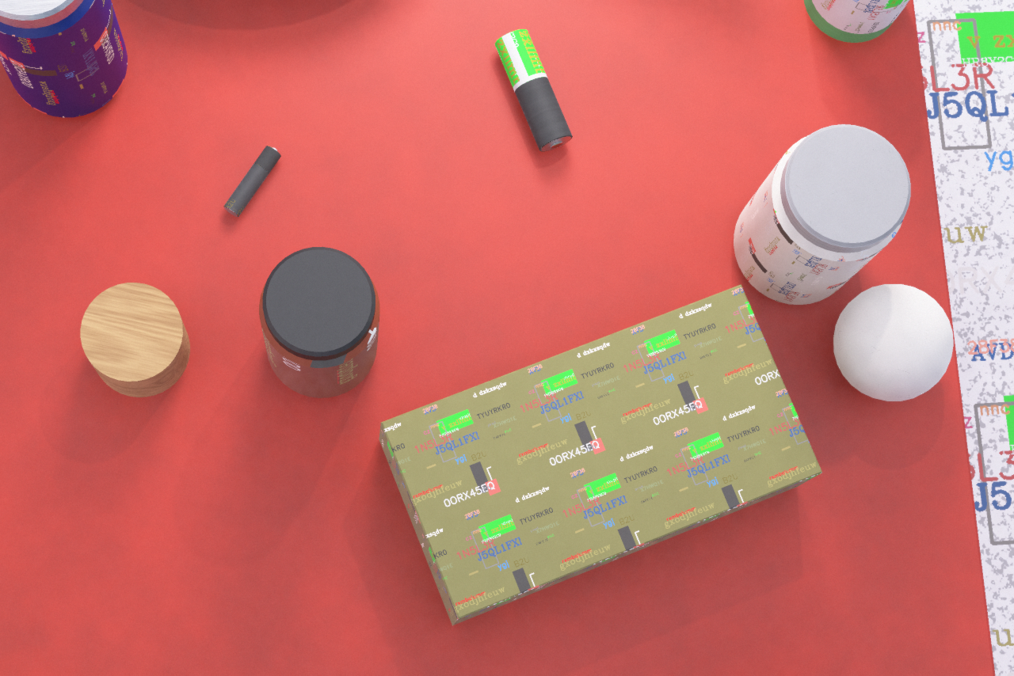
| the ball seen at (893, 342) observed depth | 1053mm |
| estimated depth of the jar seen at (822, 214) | 997mm |
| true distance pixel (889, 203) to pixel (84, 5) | 428mm |
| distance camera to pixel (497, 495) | 1022mm |
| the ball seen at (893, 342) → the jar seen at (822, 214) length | 100mm |
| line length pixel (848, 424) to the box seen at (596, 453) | 168mm |
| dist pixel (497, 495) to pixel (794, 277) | 205mm |
